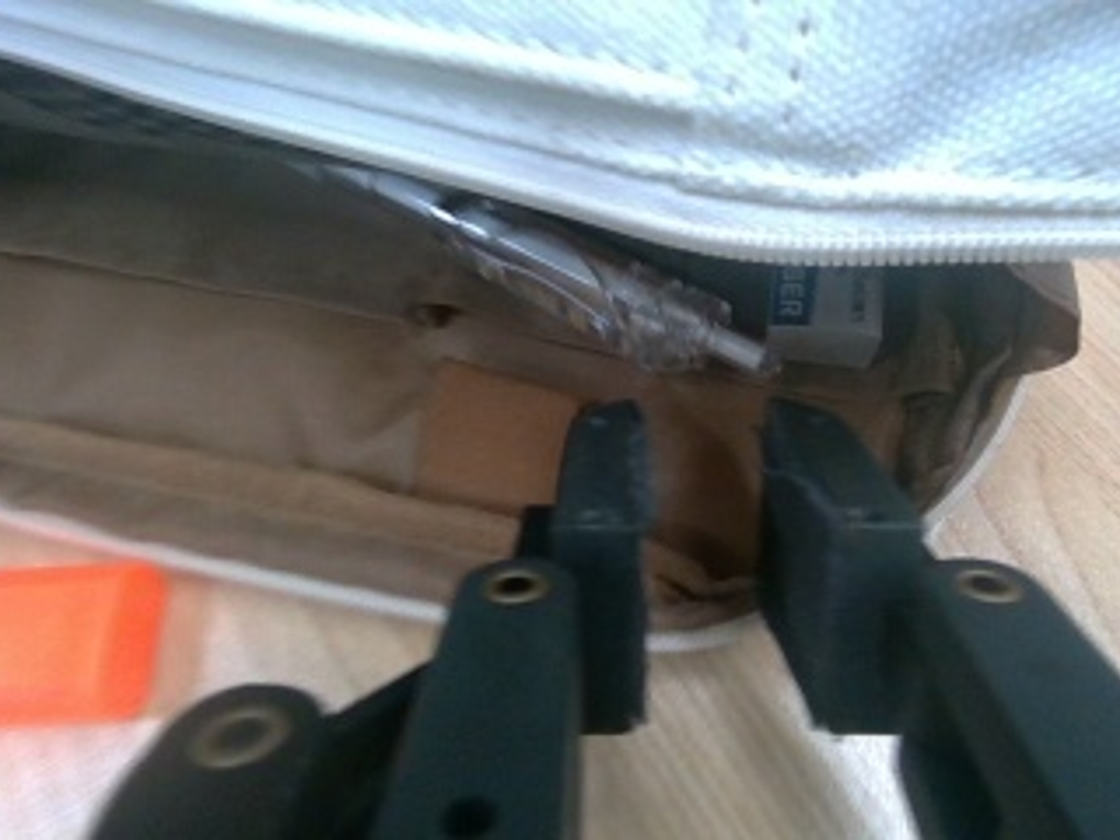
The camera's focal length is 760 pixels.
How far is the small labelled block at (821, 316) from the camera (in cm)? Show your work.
Physical size: about 1.8 cm
Edge pixels: (771, 316), (880, 316)
Size in the image = 880 - 771 = 109 px
Distance = focal length * physical size / size in the image = 760 * 1.8 / 109 = 12.6 cm
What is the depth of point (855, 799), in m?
0.111
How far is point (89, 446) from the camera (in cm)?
13.8
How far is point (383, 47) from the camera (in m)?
0.074
